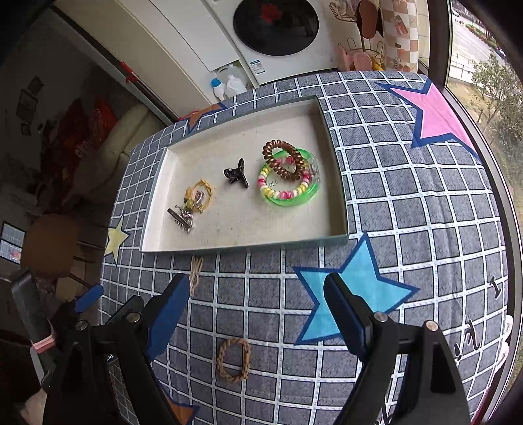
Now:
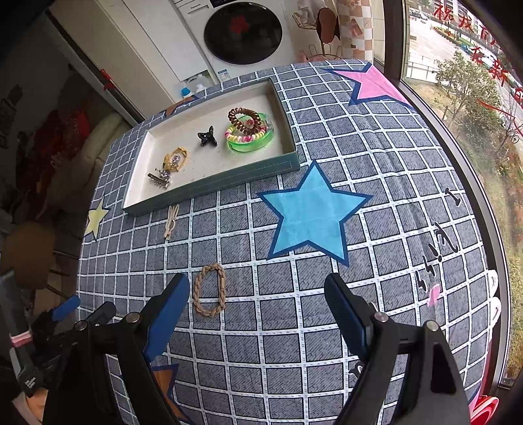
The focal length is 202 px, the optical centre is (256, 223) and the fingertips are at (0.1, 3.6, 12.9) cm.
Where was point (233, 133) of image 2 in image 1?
[268, 179]
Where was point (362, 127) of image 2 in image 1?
[425, 187]
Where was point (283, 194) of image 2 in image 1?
[323, 274]
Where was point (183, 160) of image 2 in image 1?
[208, 199]
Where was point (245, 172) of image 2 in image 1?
[281, 246]
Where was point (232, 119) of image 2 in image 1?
[268, 156]
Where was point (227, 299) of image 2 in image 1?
[250, 371]
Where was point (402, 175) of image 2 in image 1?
[455, 262]
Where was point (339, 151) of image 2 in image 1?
[396, 221]
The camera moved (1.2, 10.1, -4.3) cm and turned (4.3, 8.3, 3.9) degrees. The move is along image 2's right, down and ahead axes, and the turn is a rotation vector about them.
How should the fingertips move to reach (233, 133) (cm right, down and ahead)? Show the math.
Same point in image 1: (268, 179)
Lens distortion: too large to triangulate
Estimated depth ≈ 29.8 cm
Right of the camera ≈ -3.6 cm
Down from the camera ≈ -14.4 cm
From the fingertips = (right, down, depth) - fingertips = (-3.6, -14.4, 29.8) - (0.1, 3.6, 12.9) = (-3.7, -18.0, 16.9) cm
Between the fingers? no
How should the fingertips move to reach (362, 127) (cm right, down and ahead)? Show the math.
Same point in image 1: (425, 187)
Lens distortion: too large to triangulate
Estimated depth ≈ 24.4 cm
Right of the camera ≈ 15.8 cm
Down from the camera ≈ -14.2 cm
From the fingertips = (right, down, depth) - fingertips = (15.8, -14.2, 24.4) - (0.1, 3.6, 12.9) = (15.7, -17.8, 11.5) cm
Between the fingers? no
